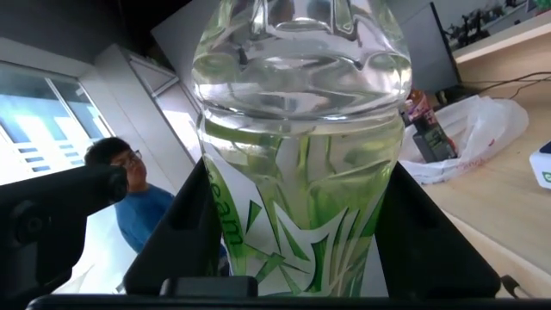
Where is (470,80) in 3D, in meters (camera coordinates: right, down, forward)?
(0.788, -0.301, 1.126)

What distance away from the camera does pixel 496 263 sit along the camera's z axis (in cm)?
35.5

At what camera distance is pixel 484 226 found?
397mm

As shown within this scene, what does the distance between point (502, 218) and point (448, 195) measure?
0.452ft

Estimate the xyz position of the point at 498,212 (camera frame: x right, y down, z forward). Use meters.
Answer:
(0.321, 0.082, 0.401)

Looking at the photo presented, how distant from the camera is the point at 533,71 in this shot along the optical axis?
2.561 ft

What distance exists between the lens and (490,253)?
14.40 inches

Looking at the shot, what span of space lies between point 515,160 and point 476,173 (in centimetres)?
6.1

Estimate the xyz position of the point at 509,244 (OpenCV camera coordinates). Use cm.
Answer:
(28.9, 10.9, 34.5)

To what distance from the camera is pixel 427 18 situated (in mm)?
958

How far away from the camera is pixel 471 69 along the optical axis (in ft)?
3.557

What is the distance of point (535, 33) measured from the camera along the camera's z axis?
29.43 inches

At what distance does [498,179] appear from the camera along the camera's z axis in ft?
1.535

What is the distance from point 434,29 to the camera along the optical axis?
95.0 cm
